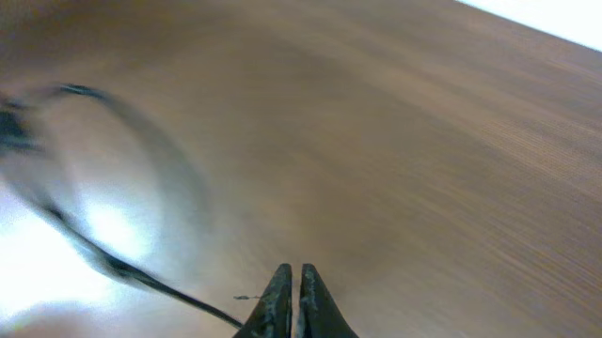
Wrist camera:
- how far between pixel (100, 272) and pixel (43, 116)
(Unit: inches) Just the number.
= 11.9
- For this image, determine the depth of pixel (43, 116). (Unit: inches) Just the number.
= 20.2
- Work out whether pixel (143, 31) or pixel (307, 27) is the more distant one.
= pixel (143, 31)
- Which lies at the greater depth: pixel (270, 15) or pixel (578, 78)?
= pixel (270, 15)
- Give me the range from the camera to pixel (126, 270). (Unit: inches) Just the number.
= 15.6
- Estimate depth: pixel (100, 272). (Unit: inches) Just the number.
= 16.0
